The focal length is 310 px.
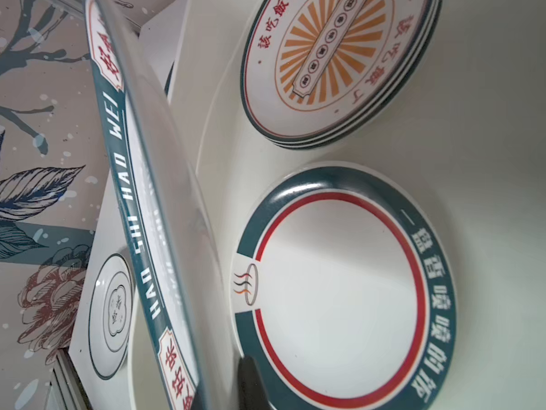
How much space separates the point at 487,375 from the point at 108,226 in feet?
1.974

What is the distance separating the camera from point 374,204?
218 mm

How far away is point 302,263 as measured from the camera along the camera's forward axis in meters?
0.252

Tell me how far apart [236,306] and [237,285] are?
1.8cm

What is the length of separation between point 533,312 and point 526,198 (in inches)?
2.11

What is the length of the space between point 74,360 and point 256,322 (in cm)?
54.4

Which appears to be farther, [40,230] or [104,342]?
[40,230]

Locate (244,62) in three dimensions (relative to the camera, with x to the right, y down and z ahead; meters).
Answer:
(-0.032, -0.141, 0.319)

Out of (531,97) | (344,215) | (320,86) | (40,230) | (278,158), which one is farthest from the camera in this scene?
(40,230)

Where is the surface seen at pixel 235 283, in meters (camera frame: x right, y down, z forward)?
(-0.037, 0.070, 0.293)

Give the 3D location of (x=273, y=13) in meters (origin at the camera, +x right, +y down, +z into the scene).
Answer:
(-0.001, -0.183, 0.310)

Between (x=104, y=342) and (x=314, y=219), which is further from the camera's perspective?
(x=104, y=342)

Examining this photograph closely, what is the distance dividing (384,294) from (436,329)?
0.107ft

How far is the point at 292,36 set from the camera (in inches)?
11.60

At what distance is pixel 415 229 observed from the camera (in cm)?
19.6

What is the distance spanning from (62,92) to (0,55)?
0.396ft

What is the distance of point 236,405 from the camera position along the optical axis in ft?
0.238

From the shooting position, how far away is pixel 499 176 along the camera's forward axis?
0.624ft

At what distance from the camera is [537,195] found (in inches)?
7.05

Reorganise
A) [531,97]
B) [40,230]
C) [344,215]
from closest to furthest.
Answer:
1. [531,97]
2. [344,215]
3. [40,230]

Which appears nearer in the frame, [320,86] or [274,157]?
[320,86]

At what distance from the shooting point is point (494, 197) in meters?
0.190

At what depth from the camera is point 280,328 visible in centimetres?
25.6
